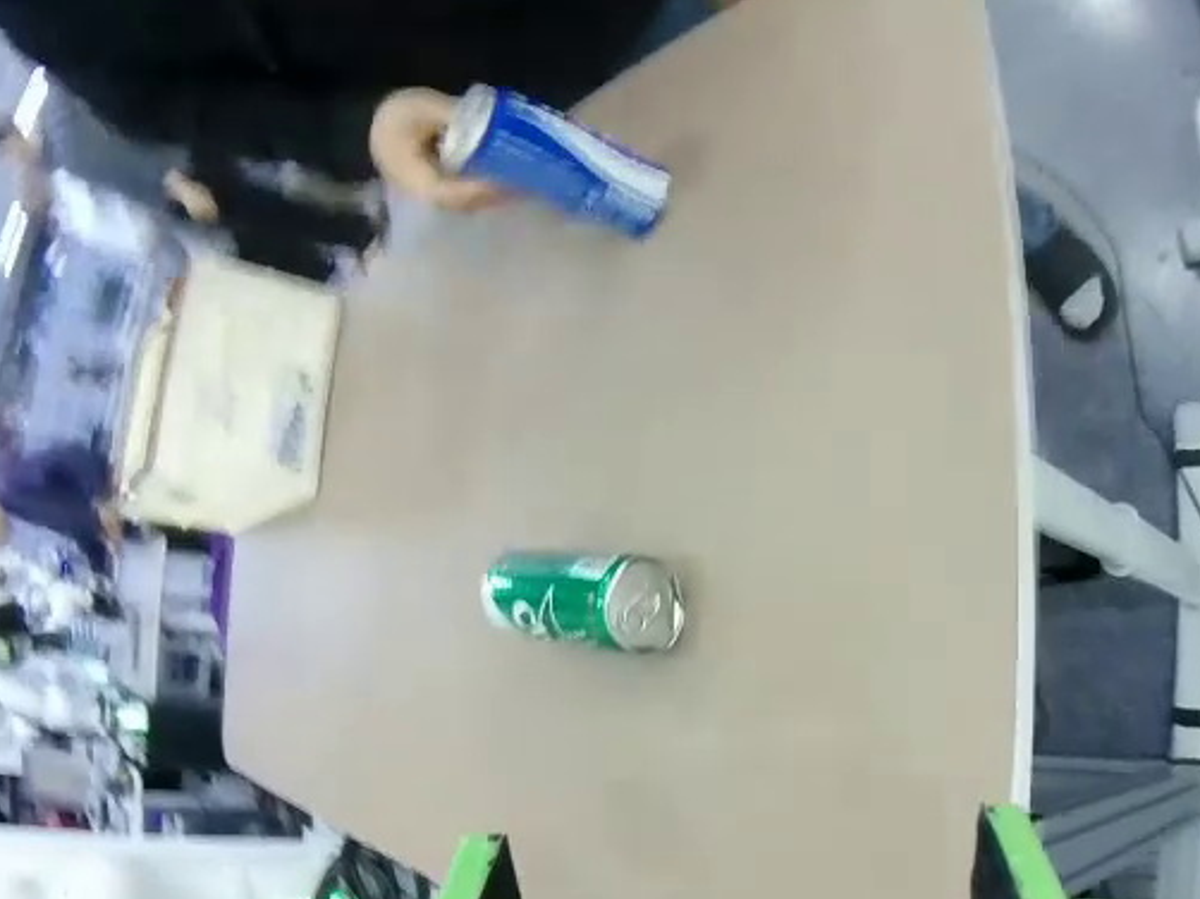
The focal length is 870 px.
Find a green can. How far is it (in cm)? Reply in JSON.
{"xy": [584, 603], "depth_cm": 41.6}
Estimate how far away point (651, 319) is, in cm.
47.3
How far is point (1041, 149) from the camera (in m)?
1.293
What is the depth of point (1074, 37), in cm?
124.4
